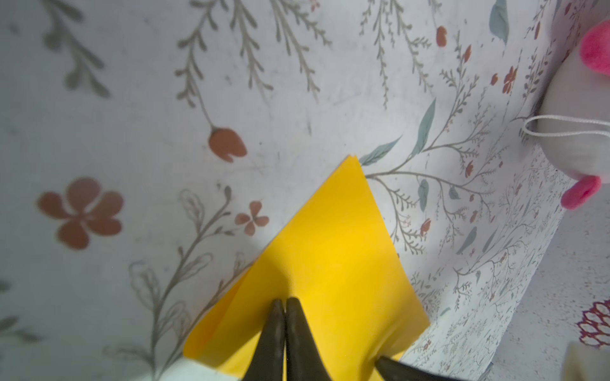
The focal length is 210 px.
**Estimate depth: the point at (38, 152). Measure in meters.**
Roughly 0.046 m from the viewpoint.

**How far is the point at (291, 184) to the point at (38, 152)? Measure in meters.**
About 0.066 m, straight-line.

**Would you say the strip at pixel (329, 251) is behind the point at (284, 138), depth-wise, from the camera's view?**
yes

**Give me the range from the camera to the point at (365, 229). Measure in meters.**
I'd say 0.111 m.

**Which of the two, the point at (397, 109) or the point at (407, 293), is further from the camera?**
The point at (407, 293) is further away.

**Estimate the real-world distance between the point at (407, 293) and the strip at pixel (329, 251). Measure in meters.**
~0.101 m

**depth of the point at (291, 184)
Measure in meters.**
0.081 m or so.

